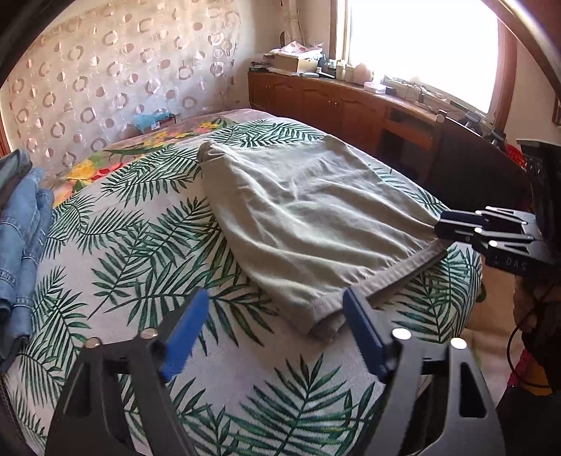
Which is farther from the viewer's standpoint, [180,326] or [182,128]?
[182,128]

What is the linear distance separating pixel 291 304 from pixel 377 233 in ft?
0.336

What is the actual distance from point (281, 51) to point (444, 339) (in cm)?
199.3

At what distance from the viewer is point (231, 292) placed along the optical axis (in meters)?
0.157

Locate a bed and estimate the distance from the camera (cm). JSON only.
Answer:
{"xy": [147, 267], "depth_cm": 16.8}

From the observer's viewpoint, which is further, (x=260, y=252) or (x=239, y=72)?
(x=239, y=72)

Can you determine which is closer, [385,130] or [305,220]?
[305,220]

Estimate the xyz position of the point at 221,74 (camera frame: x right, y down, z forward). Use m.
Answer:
(-0.478, -1.456, 1.516)

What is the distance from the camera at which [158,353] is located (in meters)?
0.063

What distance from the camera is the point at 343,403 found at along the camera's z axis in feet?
0.331

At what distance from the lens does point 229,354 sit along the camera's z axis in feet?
0.408

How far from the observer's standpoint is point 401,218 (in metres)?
0.194

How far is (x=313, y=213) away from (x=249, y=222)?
0.059 meters

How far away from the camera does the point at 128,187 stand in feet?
0.834

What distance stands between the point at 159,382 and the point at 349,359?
0.386ft

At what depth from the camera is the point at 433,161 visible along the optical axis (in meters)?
0.589

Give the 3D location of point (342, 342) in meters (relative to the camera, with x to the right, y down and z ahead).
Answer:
(0.046, 0.072, 0.130)

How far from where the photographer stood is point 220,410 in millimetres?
98
